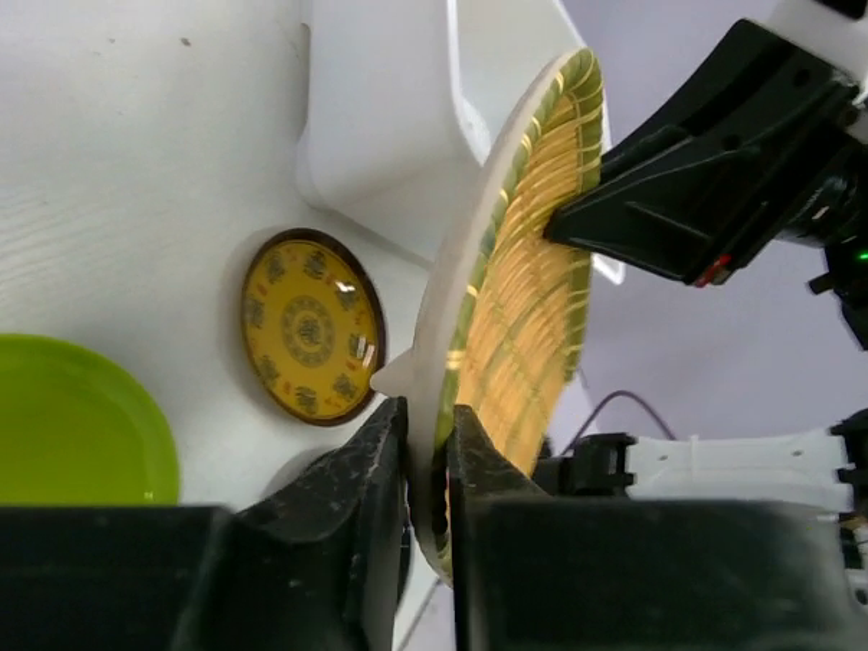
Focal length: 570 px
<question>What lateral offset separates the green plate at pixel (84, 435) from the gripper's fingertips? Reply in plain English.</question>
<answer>The TCP must translate sideways to align with the green plate at pixel (84, 435), by 7.1 inches to the left.</answer>
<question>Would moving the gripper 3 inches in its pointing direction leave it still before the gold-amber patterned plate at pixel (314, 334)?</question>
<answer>yes</answer>
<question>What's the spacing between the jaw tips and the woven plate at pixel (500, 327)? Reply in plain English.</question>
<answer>From the fingertips, the distance to the woven plate at pixel (500, 327) comes to 2.9 inches.</answer>
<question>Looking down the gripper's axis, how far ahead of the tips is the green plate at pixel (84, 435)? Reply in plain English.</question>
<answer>Projected onto the approach axis, the distance from the fingertips to the green plate at pixel (84, 435) comes to 2.5 inches.</answer>
